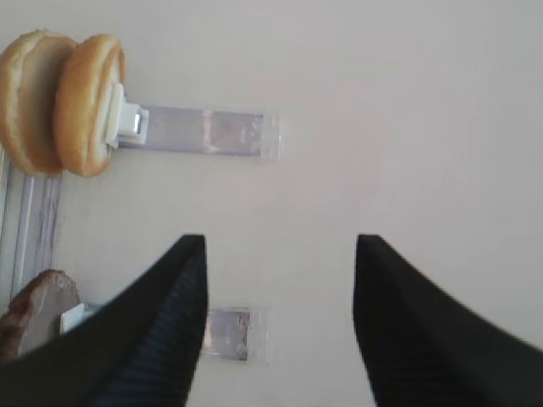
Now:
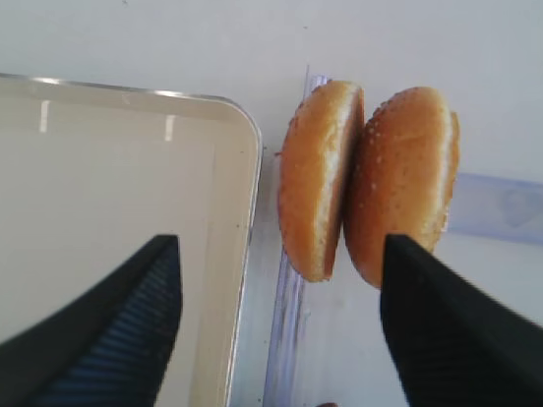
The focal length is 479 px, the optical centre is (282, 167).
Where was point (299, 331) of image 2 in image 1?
[57, 236]
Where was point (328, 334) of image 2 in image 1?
[79, 236]
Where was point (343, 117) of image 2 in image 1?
[30, 50]
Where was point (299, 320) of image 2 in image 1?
[56, 228]
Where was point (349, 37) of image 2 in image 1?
[89, 13]
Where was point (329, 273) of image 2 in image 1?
[43, 168]
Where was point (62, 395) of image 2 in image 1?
on the gripper
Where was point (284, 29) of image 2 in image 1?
[38, 7]
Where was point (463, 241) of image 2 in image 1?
[177, 157]
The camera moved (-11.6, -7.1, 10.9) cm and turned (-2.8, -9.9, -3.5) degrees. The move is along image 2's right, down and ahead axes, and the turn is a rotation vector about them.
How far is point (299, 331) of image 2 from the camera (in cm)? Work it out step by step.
Same point in image 1: (57, 236)
Lens distortion: small
With the camera's turn undone = (57, 236) rotated by (2.8, 9.9, 3.5) degrees = (149, 198)
Parallax in x = 149 - 299 = -150 px
Pixels from centre = 149 - 282 = -133 px
Depth = (focal length × move right - pixels from centre × move ahead) / parallax = (479 × (-11.6) - (-133) × 10.9) / (-150) = (-5556.4 - (-1449.7)) / (-150) = -4106.7 / (-150) = 27.4 cm
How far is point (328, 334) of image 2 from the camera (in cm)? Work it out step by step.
Same point in image 1: (79, 236)
Lens distortion: small
With the camera's turn undone = (79, 236) rotated by (2.8, 9.9, 3.5) degrees = (169, 200)
Parallax in x = 169 - 328 = -159 px
Pixels from centre = 169 - 282 = -113 px
Depth = (focal length × move right - pixels from centre × move ahead) / parallax = (479 × (-11.6) - (-113) × 10.9) / (-159) = (-5556.4 - (-1231.7)) / (-159) = -4324.7 / (-159) = 27.2 cm
